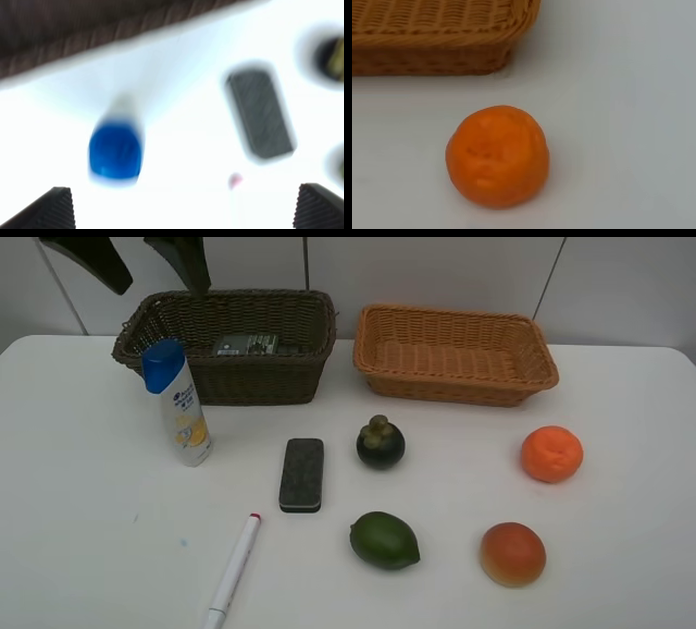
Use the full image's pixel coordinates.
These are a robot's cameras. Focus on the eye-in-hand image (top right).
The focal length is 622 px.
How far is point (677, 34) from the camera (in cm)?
56.8
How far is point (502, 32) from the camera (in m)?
0.487
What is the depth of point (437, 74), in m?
0.550
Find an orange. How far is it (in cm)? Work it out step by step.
Location: (497, 155)
Edge pixels: (448, 174), (546, 142)
Size in pixels = sqrt((546 - 448)^2 + (174 - 142)^2) = 103 px
Real size: about 7.1 cm
Depth = focal length * real size / size in pixels = 622 * 7.1 / 103 = 42.9 cm
